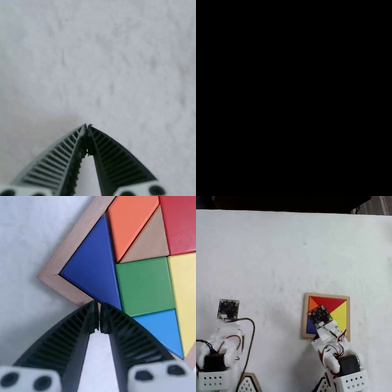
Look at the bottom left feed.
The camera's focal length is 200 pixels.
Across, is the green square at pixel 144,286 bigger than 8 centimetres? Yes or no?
No.

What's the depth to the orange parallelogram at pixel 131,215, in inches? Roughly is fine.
5 inches.

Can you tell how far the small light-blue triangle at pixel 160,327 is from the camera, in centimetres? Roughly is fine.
13 centimetres.

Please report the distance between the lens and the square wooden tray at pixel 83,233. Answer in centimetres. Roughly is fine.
13 centimetres.

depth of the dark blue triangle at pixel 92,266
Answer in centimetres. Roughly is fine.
13 centimetres.

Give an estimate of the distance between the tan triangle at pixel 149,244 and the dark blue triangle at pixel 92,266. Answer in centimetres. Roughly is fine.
4 centimetres.

